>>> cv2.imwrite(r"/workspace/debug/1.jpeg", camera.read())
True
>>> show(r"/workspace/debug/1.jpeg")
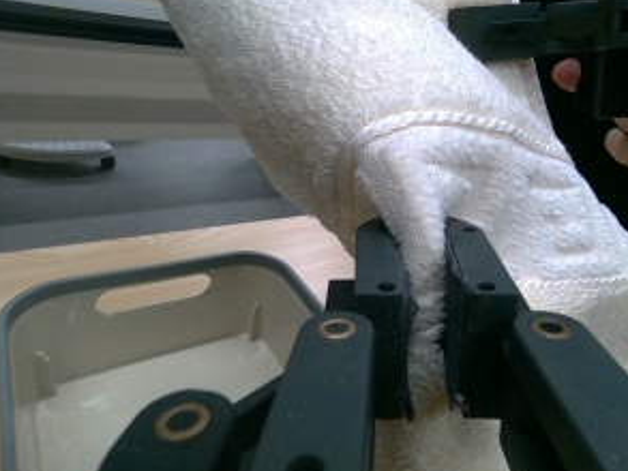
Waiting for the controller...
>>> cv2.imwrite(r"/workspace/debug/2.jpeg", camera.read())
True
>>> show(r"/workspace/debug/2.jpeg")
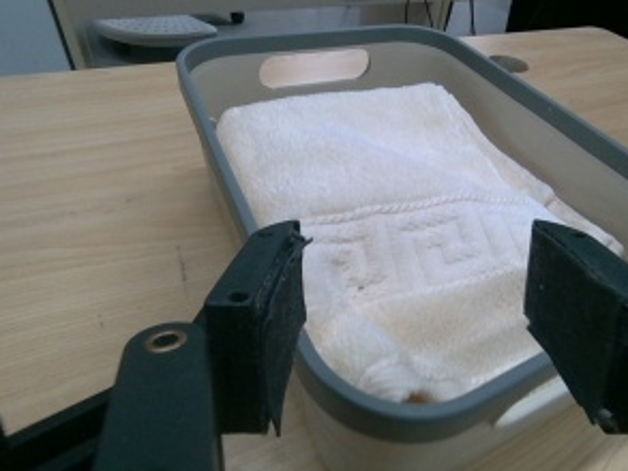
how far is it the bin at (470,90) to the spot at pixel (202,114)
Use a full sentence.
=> The actual distance between the bin at (470,90) and the spot at pixel (202,114) is close to 18.9cm.
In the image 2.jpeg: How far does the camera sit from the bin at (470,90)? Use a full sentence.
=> Seen from the camera, the bin at (470,90) lies at a depth of 31.4cm.
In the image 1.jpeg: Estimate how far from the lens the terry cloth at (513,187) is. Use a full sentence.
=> Along the camera's viewing axis, the terry cloth at (513,187) is 11.6cm out.
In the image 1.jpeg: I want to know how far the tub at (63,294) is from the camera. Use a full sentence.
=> From where the picture was taken, the tub at (63,294) is about 33.7cm away.
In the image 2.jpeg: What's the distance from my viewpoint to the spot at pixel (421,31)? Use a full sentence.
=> In camera coordinates, the spot at pixel (421,31) has a depth of 33.3cm.
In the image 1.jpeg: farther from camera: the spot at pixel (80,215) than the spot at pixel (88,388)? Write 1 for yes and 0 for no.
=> 1
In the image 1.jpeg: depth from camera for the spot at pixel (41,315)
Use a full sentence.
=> Relative to the camera, the spot at pixel (41,315) sits at a depth of 33.1cm.
